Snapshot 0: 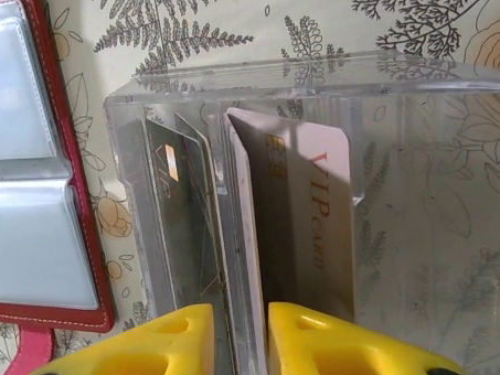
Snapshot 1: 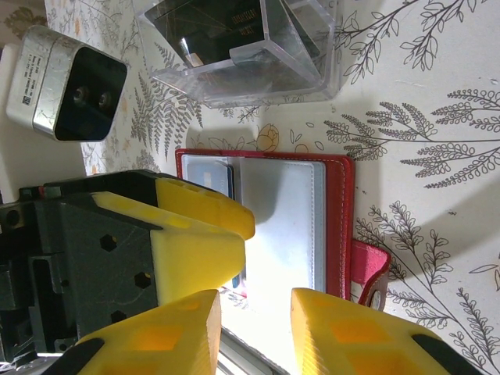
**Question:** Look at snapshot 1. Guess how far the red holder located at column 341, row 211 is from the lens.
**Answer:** 0.145 m

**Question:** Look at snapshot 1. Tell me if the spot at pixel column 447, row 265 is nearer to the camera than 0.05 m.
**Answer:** No

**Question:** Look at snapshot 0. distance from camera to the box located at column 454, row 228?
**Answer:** 0.146 m

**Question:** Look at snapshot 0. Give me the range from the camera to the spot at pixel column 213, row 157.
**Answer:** 0.100 m

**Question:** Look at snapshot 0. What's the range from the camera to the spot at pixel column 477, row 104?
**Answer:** 0.130 m

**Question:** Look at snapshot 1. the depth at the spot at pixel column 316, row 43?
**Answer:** 0.138 m

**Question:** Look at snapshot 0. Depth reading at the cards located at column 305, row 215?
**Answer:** 0.099 m

